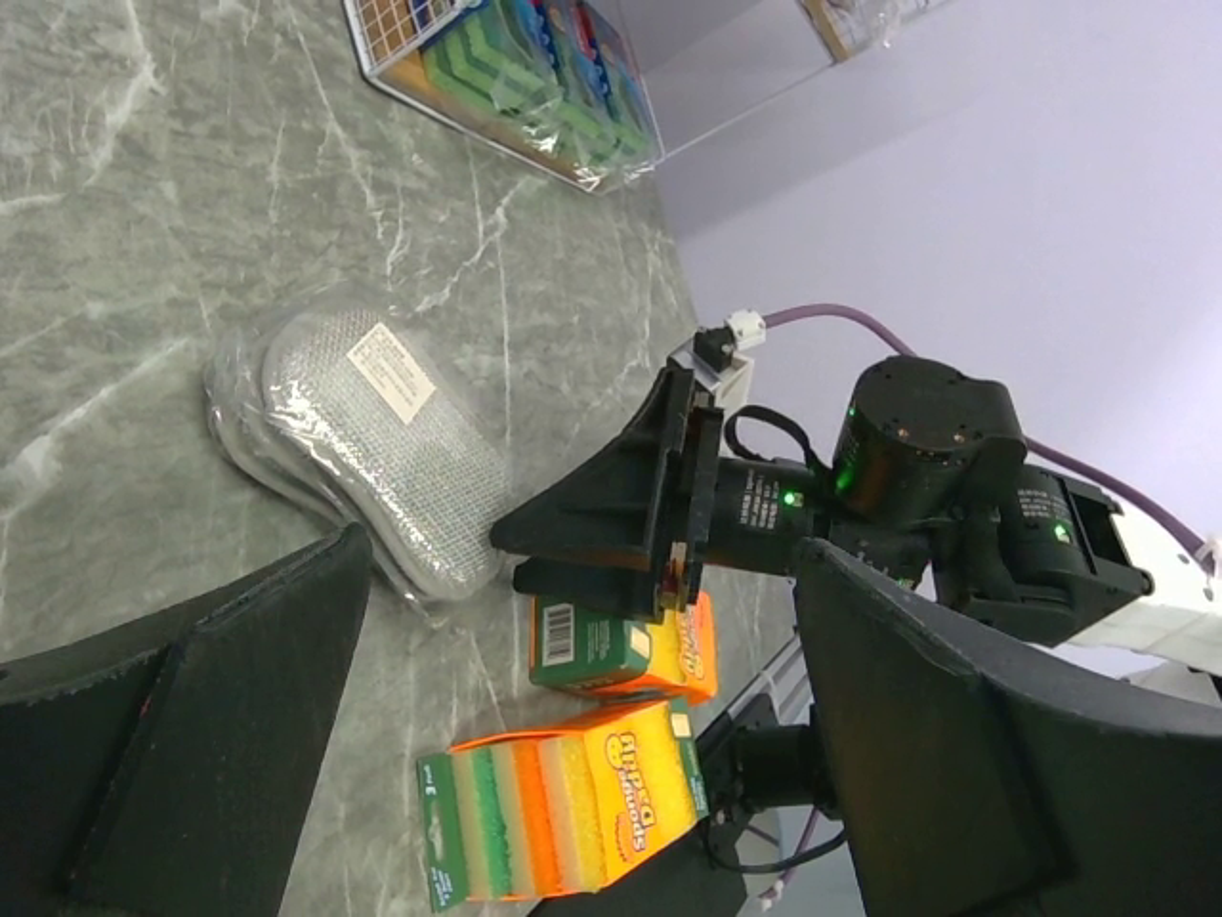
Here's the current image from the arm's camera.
the white label at pixel (x=379, y=354) len (inches): 1.5
